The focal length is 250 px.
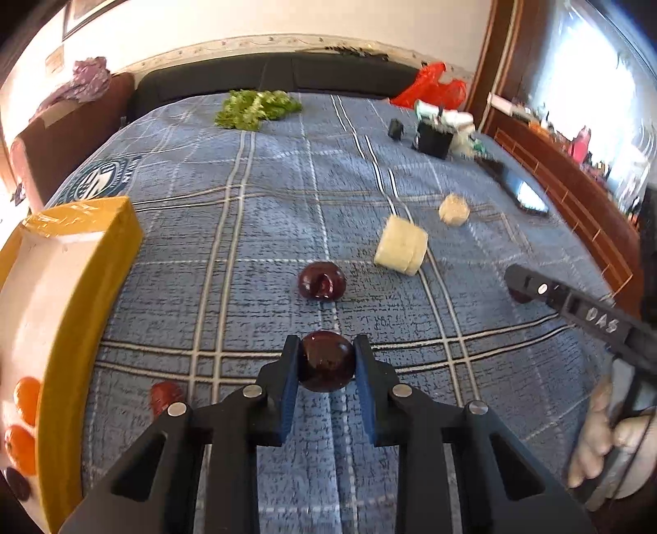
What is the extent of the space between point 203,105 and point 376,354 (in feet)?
1.835

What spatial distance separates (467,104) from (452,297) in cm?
163.0

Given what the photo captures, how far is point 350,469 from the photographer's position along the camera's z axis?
9.6cm

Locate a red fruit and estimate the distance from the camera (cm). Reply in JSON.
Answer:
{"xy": [164, 396], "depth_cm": 9.3}

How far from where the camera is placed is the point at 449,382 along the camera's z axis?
13.0cm

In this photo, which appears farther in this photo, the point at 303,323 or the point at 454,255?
the point at 454,255

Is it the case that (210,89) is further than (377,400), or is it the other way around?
(210,89)

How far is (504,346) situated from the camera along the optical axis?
0.147 metres

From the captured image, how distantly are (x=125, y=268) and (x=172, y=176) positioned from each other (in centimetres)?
13.3

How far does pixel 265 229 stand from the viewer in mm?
191

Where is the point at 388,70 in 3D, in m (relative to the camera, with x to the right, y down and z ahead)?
(0.343, -1.154, 1.035)

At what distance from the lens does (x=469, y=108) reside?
1122mm

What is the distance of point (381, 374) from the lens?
0.288ft

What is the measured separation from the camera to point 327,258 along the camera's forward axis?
178mm

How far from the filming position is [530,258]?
206 mm

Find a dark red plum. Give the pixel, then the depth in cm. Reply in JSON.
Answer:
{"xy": [326, 363], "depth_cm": 10.8}

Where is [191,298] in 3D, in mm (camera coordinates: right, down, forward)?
(-87, 14, 146)

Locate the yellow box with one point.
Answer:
[98, 263]

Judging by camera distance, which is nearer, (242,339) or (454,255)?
(242,339)

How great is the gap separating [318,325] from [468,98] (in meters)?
1.701
